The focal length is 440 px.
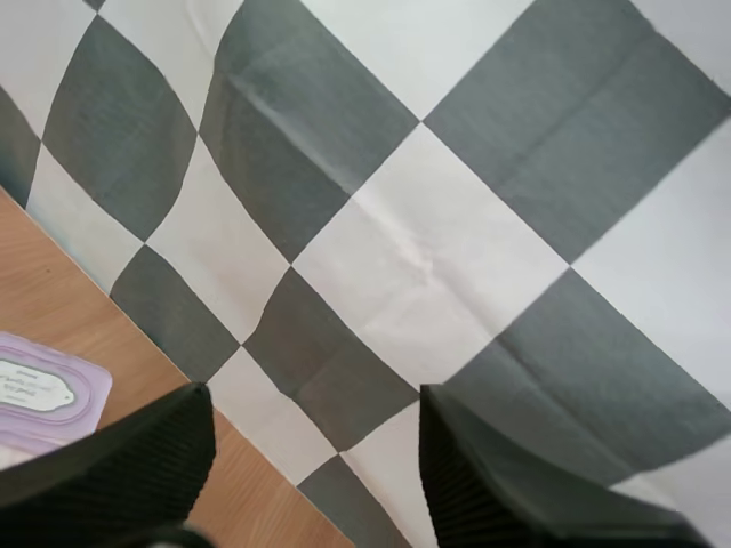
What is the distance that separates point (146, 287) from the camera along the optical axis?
0.497 metres

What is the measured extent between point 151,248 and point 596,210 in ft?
1.422

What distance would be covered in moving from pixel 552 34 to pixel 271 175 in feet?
0.754

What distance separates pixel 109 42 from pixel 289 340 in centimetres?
33.1

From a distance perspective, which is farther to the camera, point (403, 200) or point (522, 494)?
point (403, 200)

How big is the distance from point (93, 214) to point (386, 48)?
1.226 ft

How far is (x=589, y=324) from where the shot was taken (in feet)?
1.051

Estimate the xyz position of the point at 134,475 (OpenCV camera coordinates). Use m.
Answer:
(-0.045, 0.038, 0.085)

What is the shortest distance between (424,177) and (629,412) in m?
0.233

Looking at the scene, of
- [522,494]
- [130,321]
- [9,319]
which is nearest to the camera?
[522,494]

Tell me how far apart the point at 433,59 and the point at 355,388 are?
0.278 metres

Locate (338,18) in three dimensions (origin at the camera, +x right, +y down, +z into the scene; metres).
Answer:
(-0.021, -0.188, 0.318)

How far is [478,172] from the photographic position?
0.323 metres

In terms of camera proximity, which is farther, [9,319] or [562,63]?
[9,319]

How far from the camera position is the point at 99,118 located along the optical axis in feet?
1.462

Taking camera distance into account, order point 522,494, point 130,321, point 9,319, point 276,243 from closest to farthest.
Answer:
point 522,494, point 276,243, point 9,319, point 130,321

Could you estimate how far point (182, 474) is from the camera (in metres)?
0.105

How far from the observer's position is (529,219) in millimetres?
320

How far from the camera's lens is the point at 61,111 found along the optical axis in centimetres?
45.9

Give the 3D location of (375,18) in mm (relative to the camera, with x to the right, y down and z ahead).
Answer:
(5, -186, 314)

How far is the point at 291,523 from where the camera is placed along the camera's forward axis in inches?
18.75

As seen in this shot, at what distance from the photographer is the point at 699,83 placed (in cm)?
28.7

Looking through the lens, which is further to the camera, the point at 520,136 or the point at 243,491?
the point at 243,491
